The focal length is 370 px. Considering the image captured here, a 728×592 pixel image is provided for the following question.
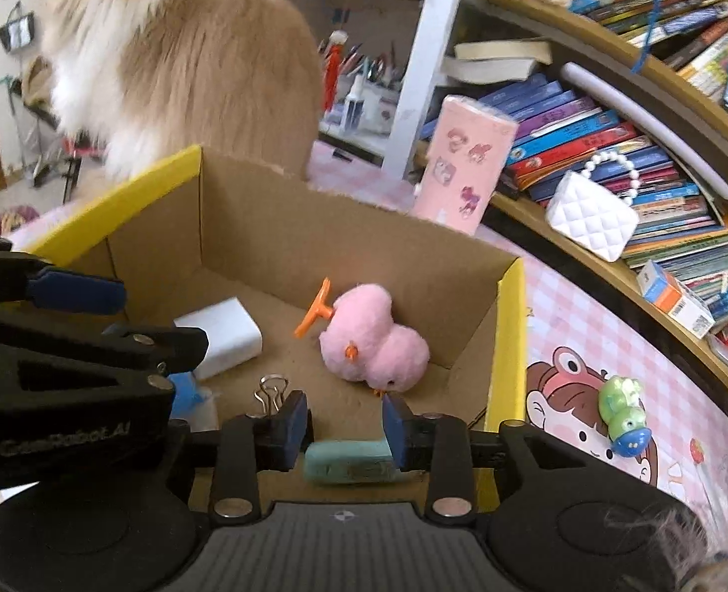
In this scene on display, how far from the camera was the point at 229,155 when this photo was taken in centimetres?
24.0

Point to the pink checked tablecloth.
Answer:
(600,329)

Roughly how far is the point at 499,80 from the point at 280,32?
1.038 ft

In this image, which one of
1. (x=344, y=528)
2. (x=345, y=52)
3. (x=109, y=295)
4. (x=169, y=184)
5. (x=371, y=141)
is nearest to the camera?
(x=344, y=528)

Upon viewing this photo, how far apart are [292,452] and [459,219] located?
1.243ft

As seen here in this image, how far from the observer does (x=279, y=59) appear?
28.8 centimetres

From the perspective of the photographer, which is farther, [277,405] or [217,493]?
[277,405]

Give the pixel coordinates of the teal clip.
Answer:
(351, 461)

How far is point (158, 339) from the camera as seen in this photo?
11.8 cm

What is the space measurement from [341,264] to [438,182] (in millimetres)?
209

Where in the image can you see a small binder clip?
[271, 391]

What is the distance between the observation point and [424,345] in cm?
25.2

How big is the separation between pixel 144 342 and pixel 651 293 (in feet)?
1.883

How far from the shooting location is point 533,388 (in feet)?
1.010

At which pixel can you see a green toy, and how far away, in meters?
(622,411), 0.269 meters

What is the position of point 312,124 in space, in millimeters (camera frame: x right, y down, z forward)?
(-51, -177, 355)

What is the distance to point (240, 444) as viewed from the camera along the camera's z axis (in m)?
0.077

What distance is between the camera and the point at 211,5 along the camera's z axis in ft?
0.770

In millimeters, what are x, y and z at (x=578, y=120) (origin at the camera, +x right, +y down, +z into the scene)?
(317, -258, 435)

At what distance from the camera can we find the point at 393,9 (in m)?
0.666

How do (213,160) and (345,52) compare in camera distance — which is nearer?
(213,160)
